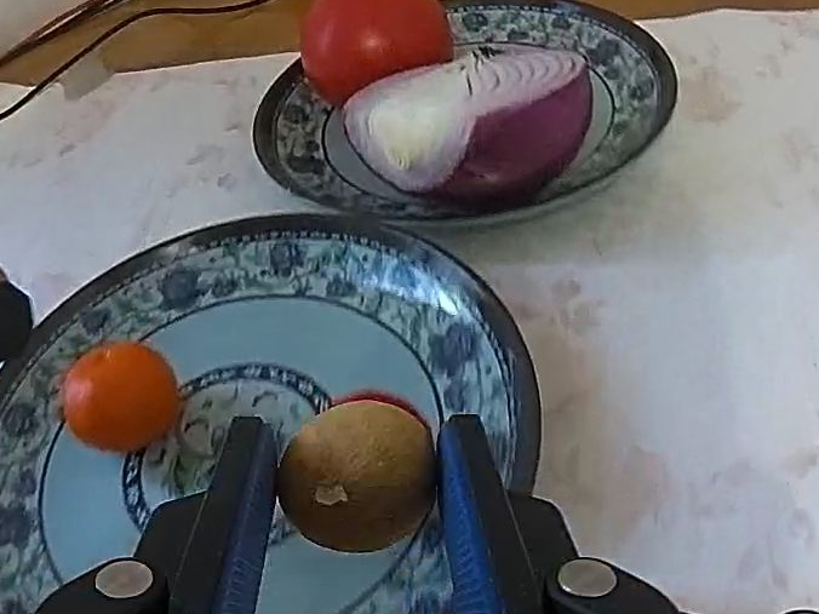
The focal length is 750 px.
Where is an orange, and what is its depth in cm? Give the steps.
Position in the image: (120, 394)
Edges: (87, 350), (151, 445)
Apparent size = √((151 − 87)² + (445 − 350)²) = 115 px
Actual size ≈ 3.3 cm
Depth = focal length × actual size ÷ apparent size = 750 × 3.3 ÷ 115 = 21.5 cm
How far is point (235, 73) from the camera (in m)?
0.405
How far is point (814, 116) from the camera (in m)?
0.256
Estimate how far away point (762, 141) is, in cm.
25.6
